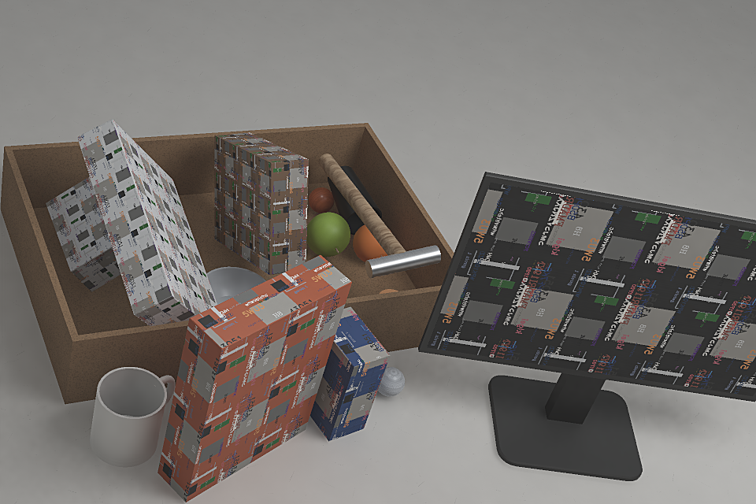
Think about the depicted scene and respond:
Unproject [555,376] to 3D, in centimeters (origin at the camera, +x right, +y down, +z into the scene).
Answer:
(27.4, 19.2, 190.7)

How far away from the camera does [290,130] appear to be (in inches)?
79.27

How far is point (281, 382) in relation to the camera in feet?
5.094

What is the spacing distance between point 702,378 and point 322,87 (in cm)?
95.7

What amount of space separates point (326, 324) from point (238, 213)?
1.221 feet

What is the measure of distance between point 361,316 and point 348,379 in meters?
0.169

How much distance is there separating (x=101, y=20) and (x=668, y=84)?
47.60 inches

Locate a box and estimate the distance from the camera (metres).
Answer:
(349, 379), 1.618 metres

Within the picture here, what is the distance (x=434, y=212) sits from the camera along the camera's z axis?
2.144m

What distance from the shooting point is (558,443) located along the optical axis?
1.788 meters

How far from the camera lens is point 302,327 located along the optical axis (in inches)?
59.09

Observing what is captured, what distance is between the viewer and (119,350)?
1606mm

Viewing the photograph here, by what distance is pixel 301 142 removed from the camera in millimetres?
2038

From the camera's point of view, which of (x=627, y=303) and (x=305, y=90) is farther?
(x=305, y=90)

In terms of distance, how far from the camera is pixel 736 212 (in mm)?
2378

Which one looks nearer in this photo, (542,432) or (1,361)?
(1,361)

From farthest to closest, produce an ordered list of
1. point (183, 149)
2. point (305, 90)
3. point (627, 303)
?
point (305, 90)
point (183, 149)
point (627, 303)

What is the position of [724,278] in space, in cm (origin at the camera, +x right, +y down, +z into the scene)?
(45.7, 3.5, 163.1)
